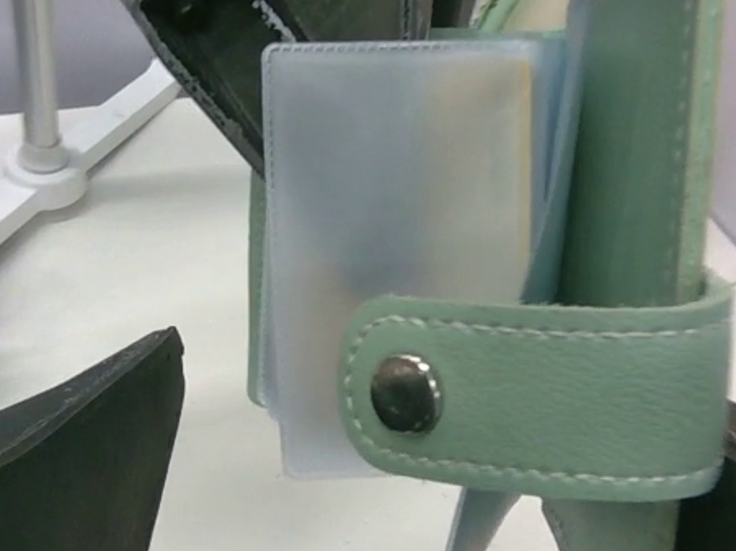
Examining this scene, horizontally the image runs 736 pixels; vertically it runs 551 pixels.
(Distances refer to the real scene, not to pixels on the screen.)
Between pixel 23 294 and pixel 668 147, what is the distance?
0.508 meters

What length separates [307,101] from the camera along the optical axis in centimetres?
11.4

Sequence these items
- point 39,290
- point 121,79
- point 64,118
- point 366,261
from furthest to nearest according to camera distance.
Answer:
point 121,79, point 64,118, point 39,290, point 366,261

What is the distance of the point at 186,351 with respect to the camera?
1.653 feet

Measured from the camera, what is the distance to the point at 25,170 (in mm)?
525

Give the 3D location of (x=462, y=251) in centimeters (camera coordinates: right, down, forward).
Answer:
(1.6, -0.4, 11.8)

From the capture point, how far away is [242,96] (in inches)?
6.04

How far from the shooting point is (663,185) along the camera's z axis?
82 mm

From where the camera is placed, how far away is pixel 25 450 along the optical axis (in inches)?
3.37

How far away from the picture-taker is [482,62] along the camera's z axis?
0.361 feet

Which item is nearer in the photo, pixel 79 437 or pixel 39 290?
pixel 79 437

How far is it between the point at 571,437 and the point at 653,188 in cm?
3.1

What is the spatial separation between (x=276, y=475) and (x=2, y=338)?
20.8 cm

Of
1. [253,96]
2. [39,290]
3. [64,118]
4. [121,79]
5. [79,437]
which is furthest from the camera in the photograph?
[121,79]

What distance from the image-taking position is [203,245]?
0.567 meters

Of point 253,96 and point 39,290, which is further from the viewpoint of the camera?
point 39,290

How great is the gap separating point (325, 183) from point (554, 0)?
0.294m

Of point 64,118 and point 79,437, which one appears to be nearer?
point 79,437

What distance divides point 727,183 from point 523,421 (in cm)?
78.4

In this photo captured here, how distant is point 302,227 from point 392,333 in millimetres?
45

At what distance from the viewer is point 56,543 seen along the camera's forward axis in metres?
0.093

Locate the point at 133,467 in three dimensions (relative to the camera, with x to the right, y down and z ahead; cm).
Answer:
(-4.0, 3.2, 12.0)

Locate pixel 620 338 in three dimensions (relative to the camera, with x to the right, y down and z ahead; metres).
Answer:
(0.027, 0.007, 0.075)
